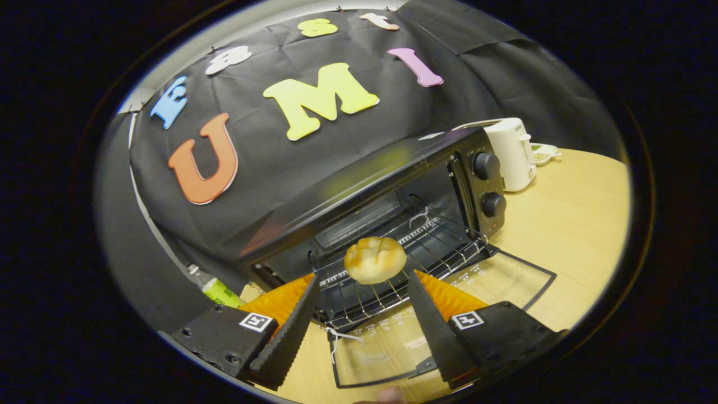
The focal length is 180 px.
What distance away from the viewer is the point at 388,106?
0.533 m

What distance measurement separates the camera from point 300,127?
495 mm

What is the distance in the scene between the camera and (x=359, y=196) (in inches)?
5.76

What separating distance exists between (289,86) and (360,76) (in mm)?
264

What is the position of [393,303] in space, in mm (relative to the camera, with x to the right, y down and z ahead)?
(37, 136, 203)

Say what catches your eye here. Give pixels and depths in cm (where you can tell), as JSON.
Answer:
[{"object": "wooden table", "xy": [572, 225]}, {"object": "round golden bread roll", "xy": [375, 260]}, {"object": "black toaster oven", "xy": [392, 184], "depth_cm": 15.1}, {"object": "white appliance", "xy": [511, 153], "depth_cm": 23.9}, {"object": "small white dish", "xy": [545, 153]}]

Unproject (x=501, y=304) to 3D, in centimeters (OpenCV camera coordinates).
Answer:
(7.6, 6.0, 6.5)

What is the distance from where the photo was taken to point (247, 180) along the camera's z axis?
47.5cm

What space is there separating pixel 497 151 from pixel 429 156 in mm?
236

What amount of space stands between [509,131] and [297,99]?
0.612 meters

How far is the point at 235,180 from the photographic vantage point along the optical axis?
0.464 metres

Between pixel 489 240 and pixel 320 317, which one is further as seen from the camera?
pixel 489 240

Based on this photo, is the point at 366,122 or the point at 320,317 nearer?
the point at 320,317

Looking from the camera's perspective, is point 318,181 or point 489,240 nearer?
point 489,240

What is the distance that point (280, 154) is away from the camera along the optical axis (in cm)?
49.1

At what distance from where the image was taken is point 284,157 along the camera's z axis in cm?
49.5

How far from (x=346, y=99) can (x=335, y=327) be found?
680mm

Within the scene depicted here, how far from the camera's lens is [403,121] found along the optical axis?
1.802 ft
